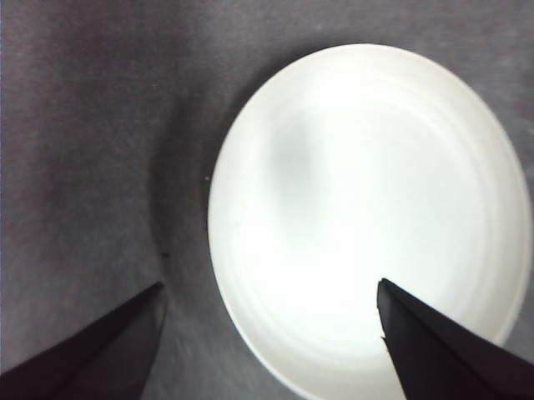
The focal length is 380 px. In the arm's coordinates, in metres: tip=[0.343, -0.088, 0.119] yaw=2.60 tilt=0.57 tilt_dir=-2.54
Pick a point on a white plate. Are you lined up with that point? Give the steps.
White plate: pixel (367, 217)
Where the gripper would land: (237, 280)
Offset right in the image ≈ 0.083 m
Offset up in the image ≈ 0.037 m
Image right, in the arm's axes = (cos(yaw), sin(yaw)) = (cos(2.60), sin(2.60)) = (-0.857, 0.516)
Image up, in the arm's axes = (-sin(yaw), cos(yaw)) = (-0.516, -0.857)
Move = offset right · image right + offset up · image up = 0.083 · (-0.857, 0.516) + 0.037 · (-0.516, -0.857) = (-0.090, 0.011) m
New position = tip + move = (0.343, -0.088) + (-0.090, 0.011) = (0.253, -0.077) m
Length of the move = √((-0.090)² + 0.011²) = 0.091 m
Lined up (within 0.02 m)? 0.091 ≥ 0.02, so no
